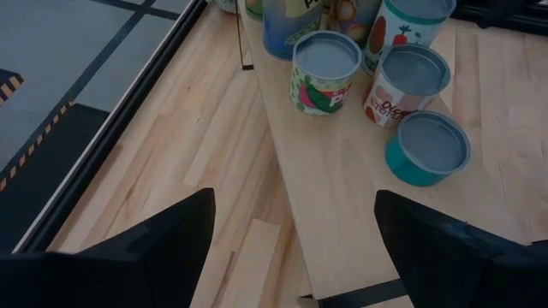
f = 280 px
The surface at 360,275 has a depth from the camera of 225 mm.
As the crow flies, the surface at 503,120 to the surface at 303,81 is 428 mm.
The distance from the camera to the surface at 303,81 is 263 mm.
